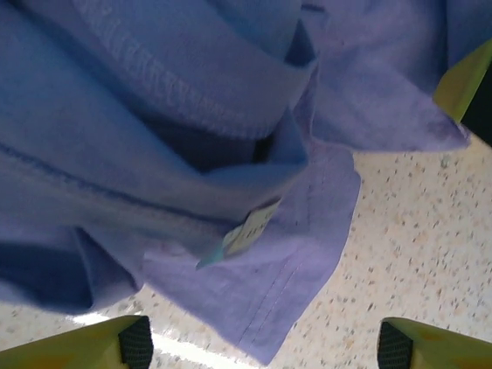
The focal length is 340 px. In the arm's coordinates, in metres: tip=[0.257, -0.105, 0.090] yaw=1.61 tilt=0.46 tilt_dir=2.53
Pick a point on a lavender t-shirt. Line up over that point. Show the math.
Lavender t-shirt: at (266, 288)
Spot straight below the gripper: (218, 263)
Error right in the picture ~ 0.024 m
Error up in the picture ~ -0.016 m
Picture right, in the arm's axes = (cos(yaw), sin(yaw)) = (cos(1.61), sin(1.61)) = (-0.039, 0.999)
Picture up, in the arm's axes = (-sin(yaw), cos(yaw)) = (-0.999, -0.039)
Move = error right * picture right + error up * picture up = 0.024 * (-0.039, 0.999) + (-0.016) * (-0.999, -0.039) = (0.015, 0.025) m
Target = tip + move = (0.257, -0.105) + (0.015, 0.025) = (0.272, -0.080) m
Length of the move = sqrt(0.015**2 + 0.025**2) = 0.029 m
Already lined up (within 0.02 m)? 0.029 >= 0.02, so no
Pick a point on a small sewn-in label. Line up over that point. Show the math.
Small sewn-in label: at (251, 229)
Spot straight below the gripper: (218, 263)
Error right in the picture ~ 0.000 m
Error up in the picture ~ 0.027 m
Picture right, in the arm's axes = (cos(yaw), sin(yaw)) = (cos(1.61), sin(1.61)) = (-0.039, 0.999)
Picture up, in the arm's axes = (-sin(yaw), cos(yaw)) = (-0.999, -0.039)
Move = error right * picture right + error up * picture up = 0.000 * (-0.039, 0.999) + 0.027 * (-0.999, -0.039) = (-0.027, -0.001) m
Target = tip + move = (0.257, -0.105) + (-0.027, -0.001) = (0.230, -0.106) m
Length of the move = sqrt((-0.027)**2 + (-0.001)**2) = 0.027 m
Already lined up (within 0.02 m)? 0.027 >= 0.02, so no
